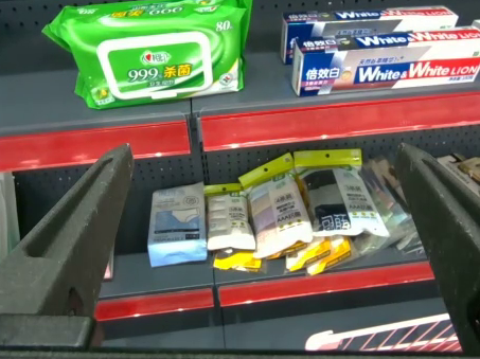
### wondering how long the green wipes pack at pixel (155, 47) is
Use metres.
0.186m

